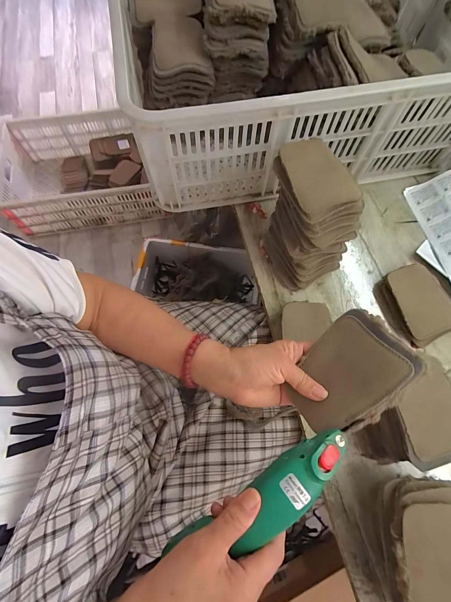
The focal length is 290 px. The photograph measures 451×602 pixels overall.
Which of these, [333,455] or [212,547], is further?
[333,455]

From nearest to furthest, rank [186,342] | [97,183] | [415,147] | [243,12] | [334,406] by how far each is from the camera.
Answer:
[334,406]
[186,342]
[243,12]
[415,147]
[97,183]

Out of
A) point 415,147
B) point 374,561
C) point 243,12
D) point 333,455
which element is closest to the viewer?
point 333,455

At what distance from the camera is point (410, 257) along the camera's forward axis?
1.725 feet

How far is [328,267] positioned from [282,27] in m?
0.39

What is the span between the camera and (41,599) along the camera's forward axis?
0.19 m

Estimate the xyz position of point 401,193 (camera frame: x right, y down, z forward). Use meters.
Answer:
(0.349, -0.212, 0.577)

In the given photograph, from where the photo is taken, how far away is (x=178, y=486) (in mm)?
407

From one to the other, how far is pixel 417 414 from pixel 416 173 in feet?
1.59

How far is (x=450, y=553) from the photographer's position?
0.28m

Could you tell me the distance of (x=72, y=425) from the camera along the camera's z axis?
0.20 m

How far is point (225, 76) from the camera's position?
0.50m

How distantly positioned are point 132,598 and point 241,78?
690 mm

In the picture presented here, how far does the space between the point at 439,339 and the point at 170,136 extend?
1.675 feet

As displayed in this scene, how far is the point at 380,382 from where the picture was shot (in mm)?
279

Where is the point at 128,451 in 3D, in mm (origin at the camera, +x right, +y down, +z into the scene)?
(-100, 156, 298)

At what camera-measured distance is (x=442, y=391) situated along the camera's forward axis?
37.1 centimetres

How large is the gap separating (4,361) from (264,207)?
0.49 metres

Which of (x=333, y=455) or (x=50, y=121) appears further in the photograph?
(x=50, y=121)

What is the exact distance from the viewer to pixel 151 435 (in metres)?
0.36

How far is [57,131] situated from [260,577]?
1605mm

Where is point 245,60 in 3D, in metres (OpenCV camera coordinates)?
(0.032, -0.394, 0.477)
